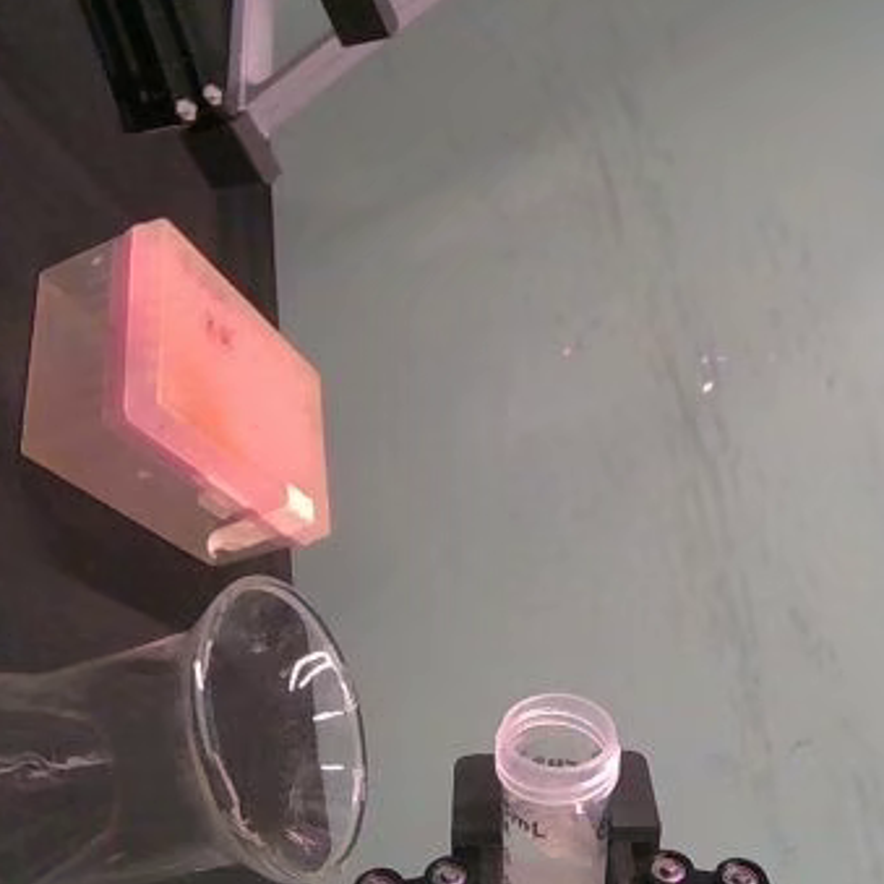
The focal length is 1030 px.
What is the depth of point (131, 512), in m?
0.379
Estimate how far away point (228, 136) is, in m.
0.254
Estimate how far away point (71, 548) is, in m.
0.351
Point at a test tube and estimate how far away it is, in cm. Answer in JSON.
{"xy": [556, 739], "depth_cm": 15.3}
